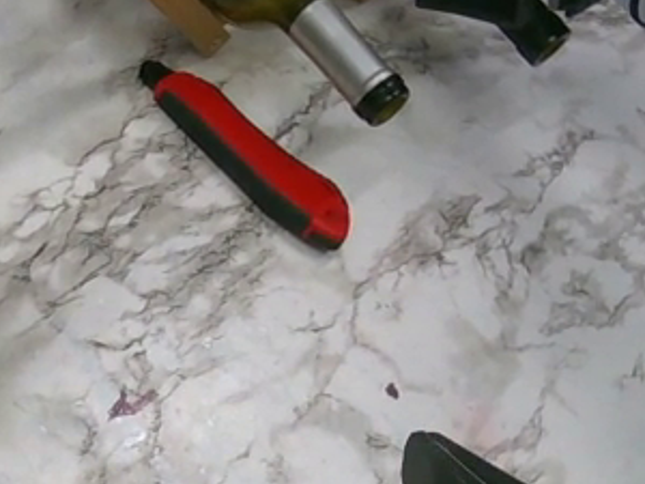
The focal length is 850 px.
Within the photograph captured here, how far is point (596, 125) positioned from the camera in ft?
2.227

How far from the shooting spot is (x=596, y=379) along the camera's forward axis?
0.534 meters

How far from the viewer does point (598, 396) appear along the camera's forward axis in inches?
20.76

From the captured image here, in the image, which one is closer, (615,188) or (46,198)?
(46,198)

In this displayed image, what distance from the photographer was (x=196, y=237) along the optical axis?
0.466 m

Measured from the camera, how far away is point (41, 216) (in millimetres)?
431

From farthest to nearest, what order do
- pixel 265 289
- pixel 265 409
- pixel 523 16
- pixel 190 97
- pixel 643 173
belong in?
pixel 643 173 > pixel 523 16 > pixel 190 97 > pixel 265 289 > pixel 265 409

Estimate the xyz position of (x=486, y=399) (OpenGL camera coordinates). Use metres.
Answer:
(0.092, -0.090, -0.491)

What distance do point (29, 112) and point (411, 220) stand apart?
23.9 cm

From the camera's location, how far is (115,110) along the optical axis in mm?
490

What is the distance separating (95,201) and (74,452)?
0.144 meters

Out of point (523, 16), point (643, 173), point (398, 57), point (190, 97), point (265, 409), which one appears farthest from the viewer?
point (643, 173)

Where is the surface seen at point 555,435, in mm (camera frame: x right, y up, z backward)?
(132, -112, -497)

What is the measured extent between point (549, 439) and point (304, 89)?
265 millimetres

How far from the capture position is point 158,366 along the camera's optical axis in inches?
16.20

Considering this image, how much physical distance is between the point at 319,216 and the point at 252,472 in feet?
0.498

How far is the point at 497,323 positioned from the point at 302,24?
0.210 meters

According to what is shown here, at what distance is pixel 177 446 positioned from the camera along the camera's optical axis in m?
0.393

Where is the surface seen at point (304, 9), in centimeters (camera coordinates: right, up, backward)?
(-1.2, 12.1, -46.5)

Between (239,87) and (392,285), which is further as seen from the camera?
(239,87)

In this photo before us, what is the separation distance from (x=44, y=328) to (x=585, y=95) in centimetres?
47.0

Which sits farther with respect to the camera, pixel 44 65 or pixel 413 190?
pixel 413 190

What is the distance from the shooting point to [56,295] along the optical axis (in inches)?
16.12
